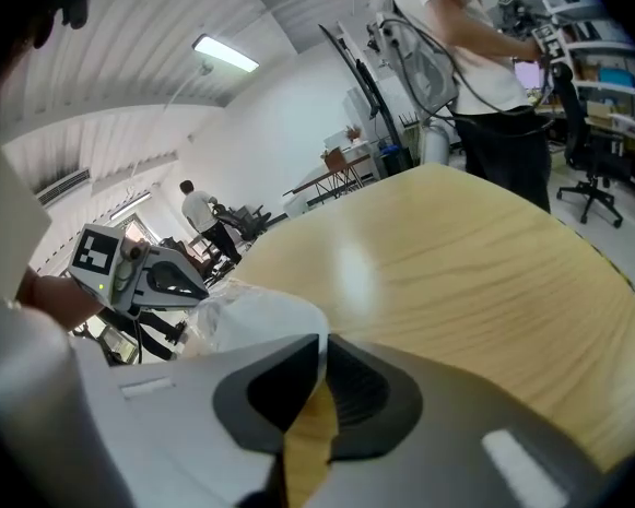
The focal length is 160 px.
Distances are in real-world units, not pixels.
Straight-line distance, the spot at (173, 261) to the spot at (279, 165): 334.7 cm.
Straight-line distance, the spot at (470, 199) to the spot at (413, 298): 19.5 cm.
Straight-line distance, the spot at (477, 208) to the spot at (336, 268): 21.9 cm.
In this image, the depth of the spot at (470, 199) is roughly 18.5 cm.
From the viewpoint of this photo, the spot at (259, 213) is 257.4 cm away.
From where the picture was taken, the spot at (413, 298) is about 13.5 cm away.
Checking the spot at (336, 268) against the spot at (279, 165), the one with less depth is the spot at (336, 268).
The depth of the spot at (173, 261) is 19.8 cm.
